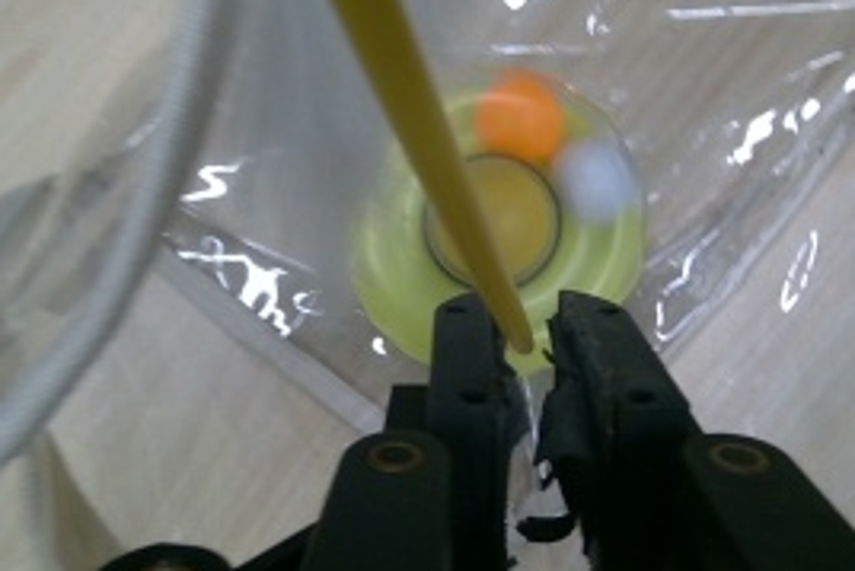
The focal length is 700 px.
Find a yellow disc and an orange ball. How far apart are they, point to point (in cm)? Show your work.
Yellow disc: at (518, 208), depth ≈ 18.9 cm
Orange ball: at (518, 116), depth ≈ 18.8 cm
Gap in the image plane ≈ 2.5 cm
Depth gap = 18.9 - 18.8 = 0.1 cm
Distance = √(gap in the image plane² + depth gap²) = √(2.5² + 0.1²) = 2.5 cm
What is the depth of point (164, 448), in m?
0.247
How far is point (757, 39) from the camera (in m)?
0.243
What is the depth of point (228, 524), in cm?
24.7
